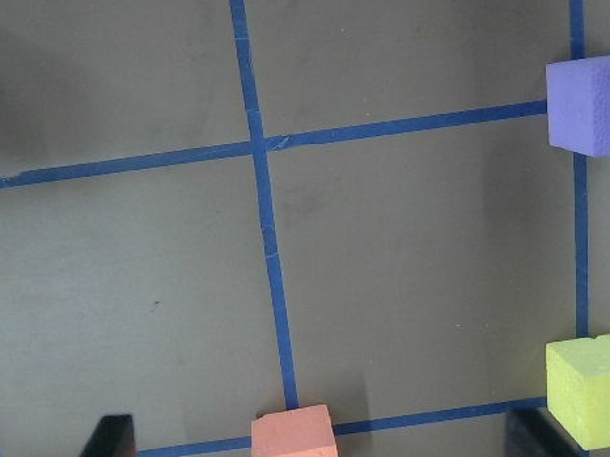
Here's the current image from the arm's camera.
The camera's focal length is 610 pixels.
1. How far forward, along the gripper's axis, is the block located at 606,383 from the tips of the jaws in meters? Number only.
0.257
2. teleop check: sideways distance from claw to the block located at 606,383 in meters? Number only. Positive means right.
+0.222
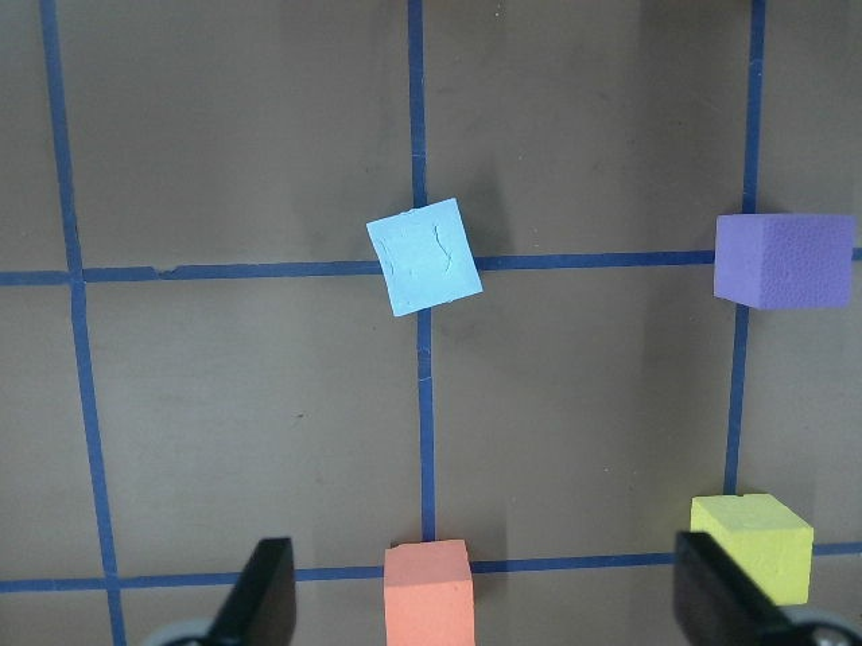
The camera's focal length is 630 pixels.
3. How far forward, along the gripper's axis, is the block located at 779,261 from the tips of the jaws in meters? Number only.
0.243
4. teleop check: sideways distance from claw to the block located at 779,261 in meters? Number only. Use signs: + is right.
+0.204
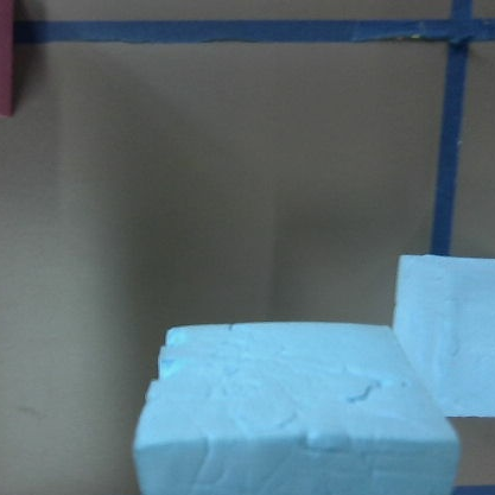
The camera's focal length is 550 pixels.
5. How far forward, along the gripper's axis, is the block located at 487,327 from the tips of the jaws in meters? Number only.
0.067
6. teleop check: sideways distance from claw to the block located at 487,327 in meters? Number only. Count right as positive.
+0.087
